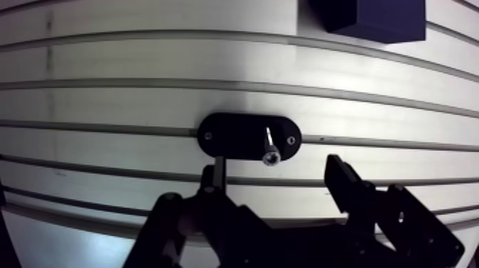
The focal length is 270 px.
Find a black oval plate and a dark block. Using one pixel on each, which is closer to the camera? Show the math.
Black oval plate: at (232, 135), depth ≈ 26.6 cm
Dark block: at (370, 18), depth ≈ 18.2 cm
Comparison: 18.2 < 26.6
Closer: dark block
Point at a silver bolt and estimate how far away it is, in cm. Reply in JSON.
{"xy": [269, 148], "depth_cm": 23.0}
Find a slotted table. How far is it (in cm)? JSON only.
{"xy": [107, 100], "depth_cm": 27.0}
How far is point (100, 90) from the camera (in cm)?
26.8
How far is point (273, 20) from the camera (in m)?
0.25
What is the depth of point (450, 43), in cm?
24.6
